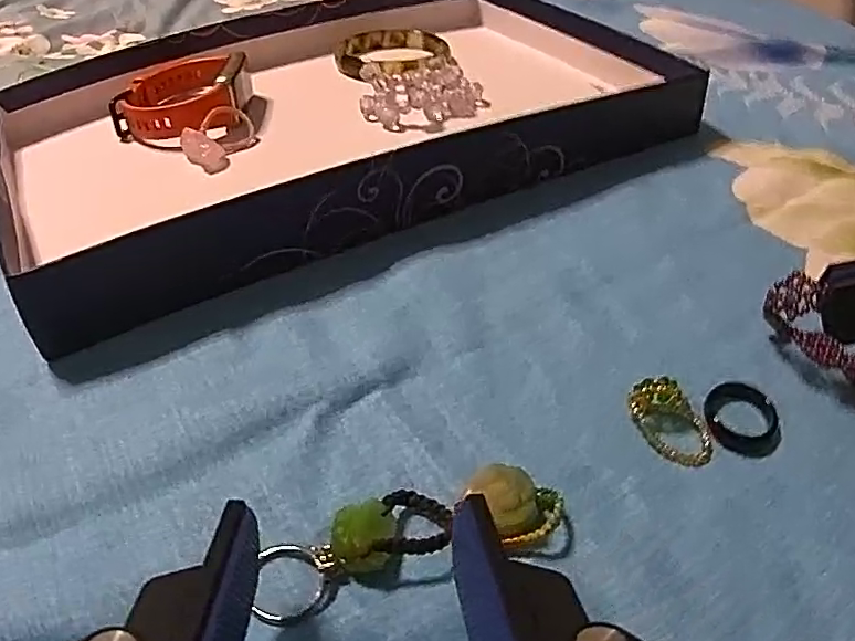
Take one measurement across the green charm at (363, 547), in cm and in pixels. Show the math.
Real span ≈ 1.5 cm
Edges: (363, 502), (363, 574)
Span in the image = 574 - 502 = 72 px
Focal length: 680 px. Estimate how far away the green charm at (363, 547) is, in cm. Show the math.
Distance from the camera = focal length · real span / span in the image = 680 · 1.5 / 72 = 14.2 cm
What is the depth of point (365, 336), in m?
0.194
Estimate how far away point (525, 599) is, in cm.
9.0
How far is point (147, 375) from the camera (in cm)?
18.7
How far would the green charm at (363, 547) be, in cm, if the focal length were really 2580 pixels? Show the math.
Distance from the camera = focal length · real span / span in the image = 2580 · 1.5 / 72 = 53.8 cm
